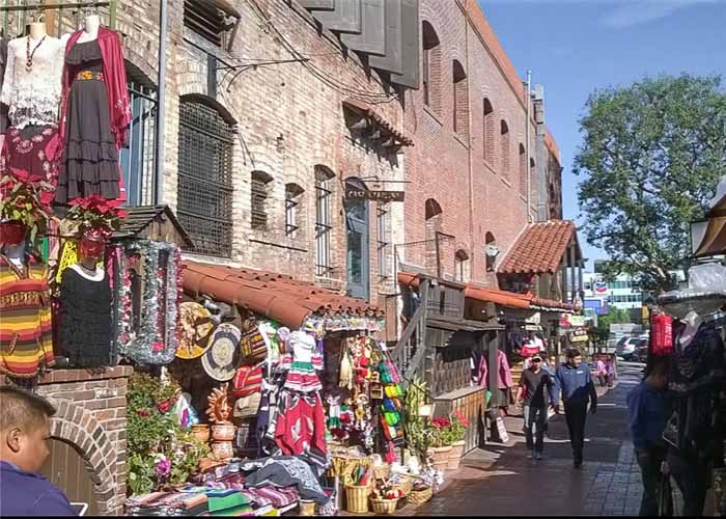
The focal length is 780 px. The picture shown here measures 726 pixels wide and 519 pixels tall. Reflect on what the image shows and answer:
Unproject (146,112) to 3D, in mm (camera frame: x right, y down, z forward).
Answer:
(-2326, -1578, 8438)

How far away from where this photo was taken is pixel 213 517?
19.2 feet

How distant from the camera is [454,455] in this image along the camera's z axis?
11.5 meters

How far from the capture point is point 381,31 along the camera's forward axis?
1429 cm

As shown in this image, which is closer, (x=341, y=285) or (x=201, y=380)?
(x=201, y=380)

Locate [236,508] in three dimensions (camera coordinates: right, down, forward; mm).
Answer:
(-1067, 2104, 6645)

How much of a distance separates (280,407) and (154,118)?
338 centimetres

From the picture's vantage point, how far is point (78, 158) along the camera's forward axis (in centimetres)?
639

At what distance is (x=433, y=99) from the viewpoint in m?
18.5

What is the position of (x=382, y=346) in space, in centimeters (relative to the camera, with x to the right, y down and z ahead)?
(26, 116, 1054)

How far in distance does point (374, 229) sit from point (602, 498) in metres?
6.54

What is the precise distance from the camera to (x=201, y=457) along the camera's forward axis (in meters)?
7.83

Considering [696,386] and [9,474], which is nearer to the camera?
[9,474]

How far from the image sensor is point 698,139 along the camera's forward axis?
89.8 feet

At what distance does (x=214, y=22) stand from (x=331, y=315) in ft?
13.5

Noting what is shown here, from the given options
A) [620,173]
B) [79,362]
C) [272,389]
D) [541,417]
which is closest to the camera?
[79,362]

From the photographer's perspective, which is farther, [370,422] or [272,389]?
[370,422]

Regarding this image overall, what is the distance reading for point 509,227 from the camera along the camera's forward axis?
83.8 ft

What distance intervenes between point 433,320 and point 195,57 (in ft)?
18.9

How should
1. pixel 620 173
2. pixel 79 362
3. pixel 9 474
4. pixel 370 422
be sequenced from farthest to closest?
pixel 620 173 → pixel 370 422 → pixel 79 362 → pixel 9 474

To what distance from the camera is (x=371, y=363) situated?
10.1 meters

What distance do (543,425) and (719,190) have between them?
18.2 ft

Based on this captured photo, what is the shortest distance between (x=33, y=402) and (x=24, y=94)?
144 inches
